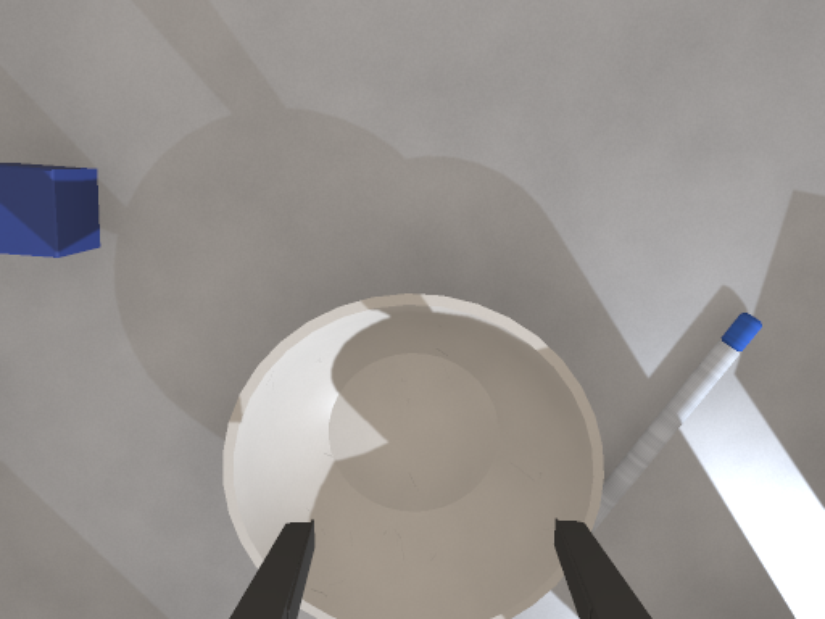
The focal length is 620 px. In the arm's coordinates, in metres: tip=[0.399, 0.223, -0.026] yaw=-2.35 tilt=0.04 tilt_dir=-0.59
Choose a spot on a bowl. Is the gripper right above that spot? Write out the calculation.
Bowl: at (414, 460)
Spot straight below the gripper: (431, 448)
Gap right in the image ≈ -0.006 m
Gap up in the image ≈ -0.004 m
Image right, in the arm's axes = (cos(yaw), sin(yaw)) = (cos(-2.35), sin(-2.35)) = (-0.703, -0.711)
Image up, in the arm's axes = (-sin(yaw), cos(yaw)) = (0.711, -0.703)
Move = gap right × image right + gap up × image up = -0.006 × (-0.703, -0.711) + (-0.004) × (0.711, -0.703) = (0.001, 0.007) m
New position = tip + move = (0.399, 0.223) + (0.001, 0.007) = (0.400, 0.230) m
Length of the move = √(0.001² + 0.007²) = 0.007 m
Lined up (within 0.02 m)? 0.007 < 0.02, so yes
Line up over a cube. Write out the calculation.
Cube: at (49, 210)
Spot straight below the gripper: (431, 448)
Gap right in the image ≈ -0.106 m
Gap up in the image ≈ 0.081 m
Image right, in the arm's axes = (cos(yaw), sin(yaw)) = (cos(-2.35), sin(-2.35)) = (-0.703, -0.711)
Image up, in the arm's axes = (-sin(yaw), cos(yaw)) = (0.711, -0.703)
Move = gap right × image right + gap up × image up = -0.106 × (-0.703, -0.711) + 0.081 × (0.711, -0.703) = (0.132, 0.018) m
New position = tip + move = (0.399, 0.223) + (0.132, 0.018) = (0.531, 0.241) m
Length of the move = √(0.132² + 0.018²) = 0.133 m
Lined up to begin with (within 0.02 m)? 0.133 ≥ 0.02, so no
